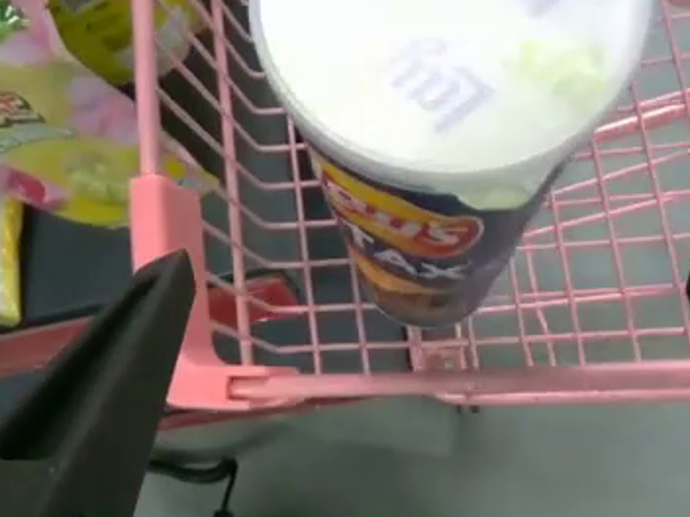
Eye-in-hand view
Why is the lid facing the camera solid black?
It isn't black; it's whitish.
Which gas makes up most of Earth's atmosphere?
Nitrogen
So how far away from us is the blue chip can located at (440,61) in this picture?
10.2 cm
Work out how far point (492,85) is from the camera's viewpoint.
10.0 cm
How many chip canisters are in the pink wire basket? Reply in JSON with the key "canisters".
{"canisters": 1}
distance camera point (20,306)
48.0 cm
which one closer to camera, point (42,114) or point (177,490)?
point (42,114)
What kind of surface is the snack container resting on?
A pink wire rack or basket
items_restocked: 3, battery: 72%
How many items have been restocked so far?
3 items
